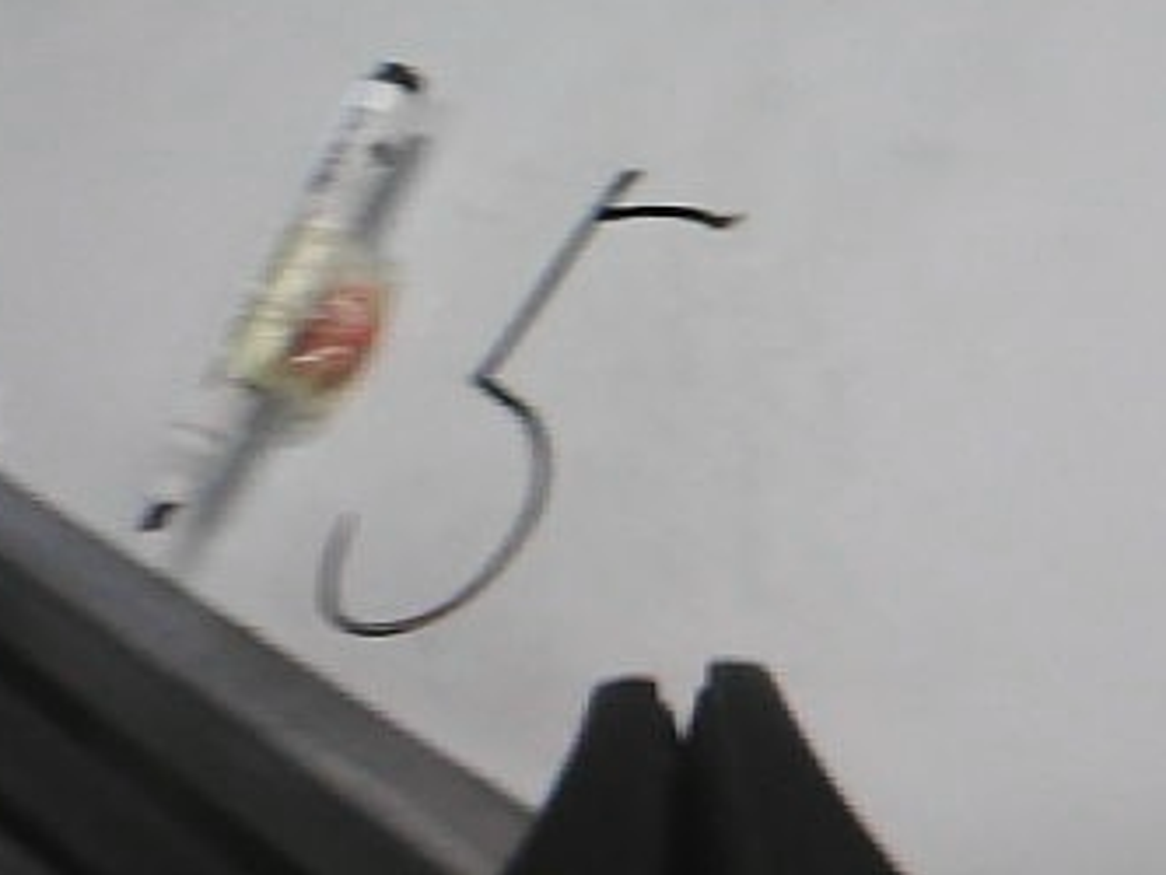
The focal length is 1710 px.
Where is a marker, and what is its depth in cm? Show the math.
Position in the image: (313, 313)
Edge pixels: (215, 501), (423, 96)
Size in pixels = √((423 - 215)² + (501 - 96)²) = 455 px
Physical size ≈ 12.1 cm
Depth = focal length × physical size / size in pixels = 1710 × 12.1 / 455 = 45.5 cm
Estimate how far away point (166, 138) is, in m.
0.521
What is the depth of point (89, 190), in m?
0.529
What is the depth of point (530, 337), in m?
0.406
